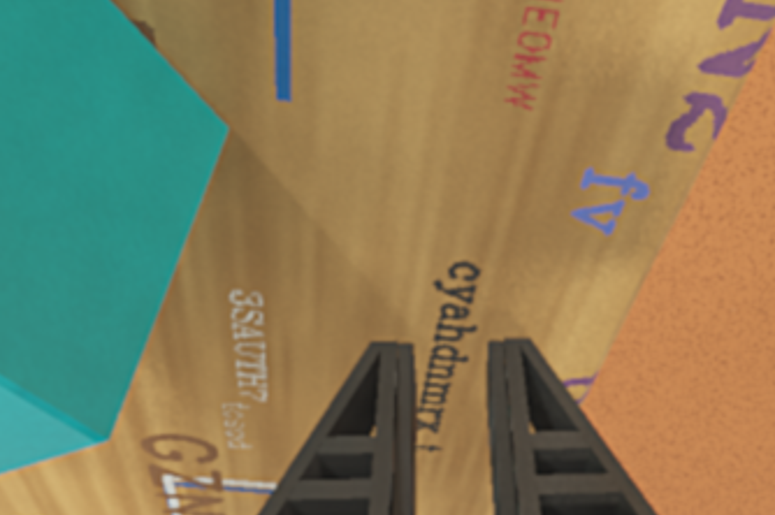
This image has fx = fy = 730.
- distance from fingertips to the spot at pixel [395, 219]: 22mm
- left/right shift for the spot at pixel [149, 448]: left: 62mm
- remaining fingertip advance to the spot at pixel [149, 448]: 19mm
